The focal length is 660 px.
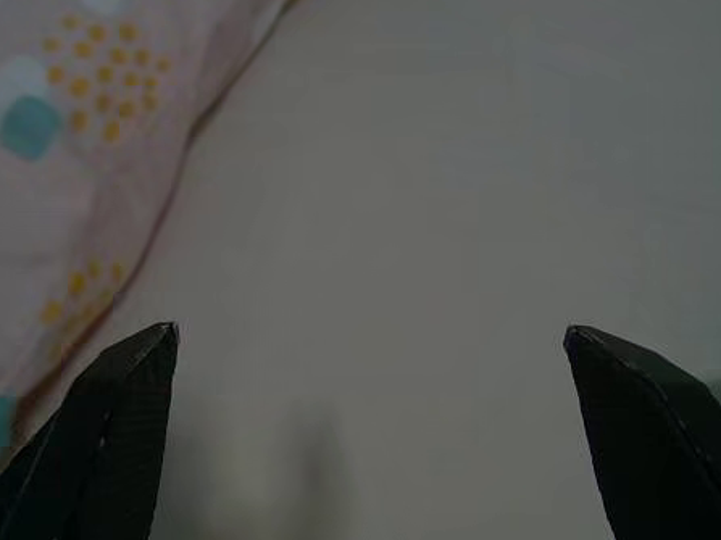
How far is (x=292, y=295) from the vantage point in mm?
355

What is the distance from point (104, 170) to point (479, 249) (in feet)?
0.72

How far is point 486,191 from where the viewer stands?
1.356 ft

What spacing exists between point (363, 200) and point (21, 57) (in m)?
0.21

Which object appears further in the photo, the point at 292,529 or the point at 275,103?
the point at 275,103

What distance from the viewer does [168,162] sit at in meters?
0.29

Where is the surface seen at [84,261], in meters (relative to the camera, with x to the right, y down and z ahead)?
(-0.106, -0.003, 0.243)

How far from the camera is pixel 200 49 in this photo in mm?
292

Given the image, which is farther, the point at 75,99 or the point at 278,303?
the point at 278,303

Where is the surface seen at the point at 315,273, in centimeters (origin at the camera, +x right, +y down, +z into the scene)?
(-2.6, 0.2, 36.4)

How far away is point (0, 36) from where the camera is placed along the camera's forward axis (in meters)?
0.25

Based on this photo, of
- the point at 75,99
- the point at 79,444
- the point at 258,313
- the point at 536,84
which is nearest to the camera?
the point at 79,444

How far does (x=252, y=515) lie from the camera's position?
0.968 feet

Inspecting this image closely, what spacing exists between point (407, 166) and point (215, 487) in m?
0.23

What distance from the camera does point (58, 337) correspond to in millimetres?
235

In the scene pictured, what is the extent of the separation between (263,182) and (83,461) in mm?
327

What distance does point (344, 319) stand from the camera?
352mm

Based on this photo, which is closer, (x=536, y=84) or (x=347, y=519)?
(x=347, y=519)

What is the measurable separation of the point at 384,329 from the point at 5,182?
199mm

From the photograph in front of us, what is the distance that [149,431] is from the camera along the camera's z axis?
0.305 feet

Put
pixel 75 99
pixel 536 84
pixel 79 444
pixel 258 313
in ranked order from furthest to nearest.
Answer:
pixel 536 84 → pixel 258 313 → pixel 75 99 → pixel 79 444

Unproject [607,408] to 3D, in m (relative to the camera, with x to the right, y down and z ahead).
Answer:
(0.036, 0.021, 0.099)

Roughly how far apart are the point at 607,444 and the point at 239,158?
1.076 feet
